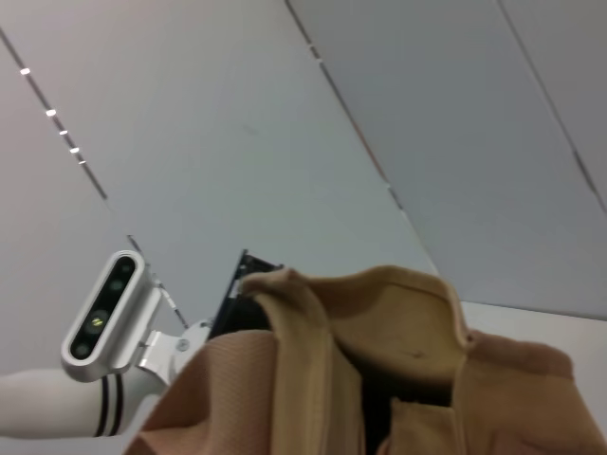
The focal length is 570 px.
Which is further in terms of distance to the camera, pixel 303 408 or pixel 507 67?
pixel 507 67

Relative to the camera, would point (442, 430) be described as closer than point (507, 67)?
Yes

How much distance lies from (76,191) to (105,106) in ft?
0.433

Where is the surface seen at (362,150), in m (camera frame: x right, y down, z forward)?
(0.090, -0.134, 0.979)

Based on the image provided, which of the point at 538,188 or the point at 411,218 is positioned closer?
the point at 538,188

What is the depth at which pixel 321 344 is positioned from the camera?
0.229 metres

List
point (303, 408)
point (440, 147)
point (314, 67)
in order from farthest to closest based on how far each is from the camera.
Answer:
point (314, 67)
point (440, 147)
point (303, 408)

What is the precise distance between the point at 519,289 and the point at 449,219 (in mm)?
145

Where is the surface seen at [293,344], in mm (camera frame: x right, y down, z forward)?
(-6, 45, 223)

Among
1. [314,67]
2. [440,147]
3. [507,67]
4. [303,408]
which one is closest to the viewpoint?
[303,408]

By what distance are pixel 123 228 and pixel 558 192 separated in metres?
0.590

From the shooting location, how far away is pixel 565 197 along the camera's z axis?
650 millimetres

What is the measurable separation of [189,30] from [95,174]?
263 millimetres

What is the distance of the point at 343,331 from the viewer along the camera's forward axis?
0.248 metres

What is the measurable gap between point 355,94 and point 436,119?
0.190 meters

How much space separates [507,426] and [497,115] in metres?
0.518

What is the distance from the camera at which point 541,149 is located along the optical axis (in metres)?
0.643

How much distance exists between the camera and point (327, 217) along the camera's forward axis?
37.66 inches

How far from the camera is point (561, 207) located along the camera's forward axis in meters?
0.665

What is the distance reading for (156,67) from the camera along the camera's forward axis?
0.870 meters

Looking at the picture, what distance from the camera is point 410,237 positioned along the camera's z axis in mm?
1004

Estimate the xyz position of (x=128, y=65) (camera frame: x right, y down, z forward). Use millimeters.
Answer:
(-269, -242, 857)

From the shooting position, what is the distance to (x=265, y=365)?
214 millimetres
